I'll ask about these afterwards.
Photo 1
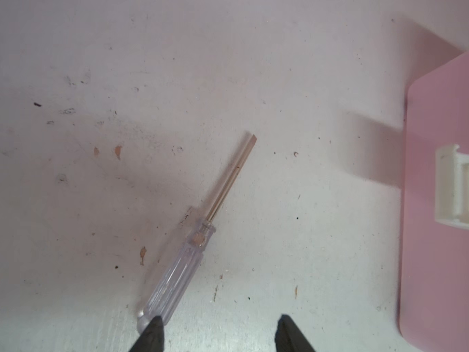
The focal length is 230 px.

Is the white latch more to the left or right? Right.
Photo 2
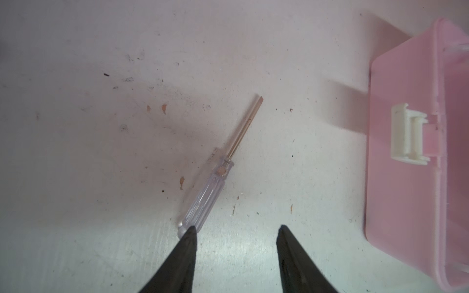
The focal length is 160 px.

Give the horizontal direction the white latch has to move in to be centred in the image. Left.
